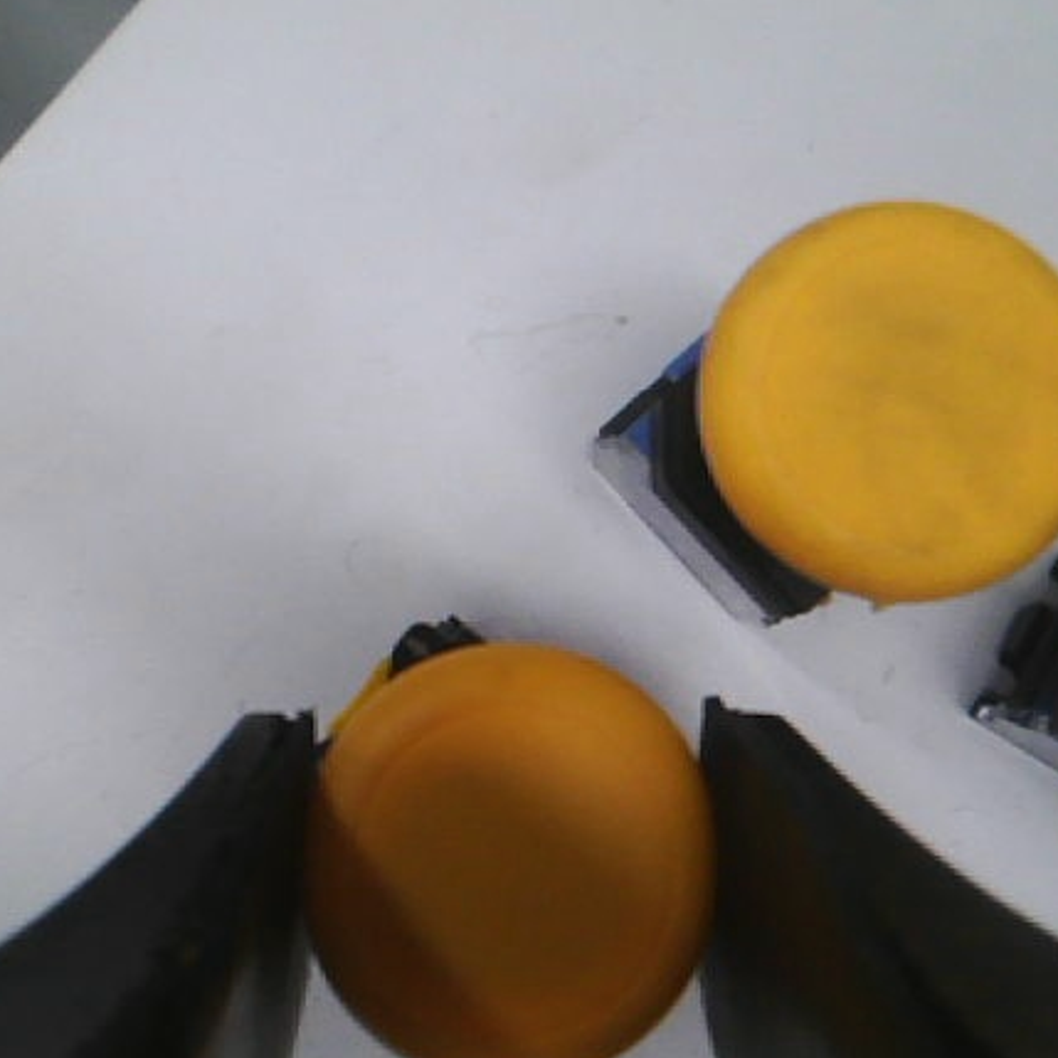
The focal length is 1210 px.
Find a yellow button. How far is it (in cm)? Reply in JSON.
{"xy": [903, 400], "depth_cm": 11.3}
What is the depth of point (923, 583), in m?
0.113
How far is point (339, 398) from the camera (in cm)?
18.7
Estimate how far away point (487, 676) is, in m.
0.110
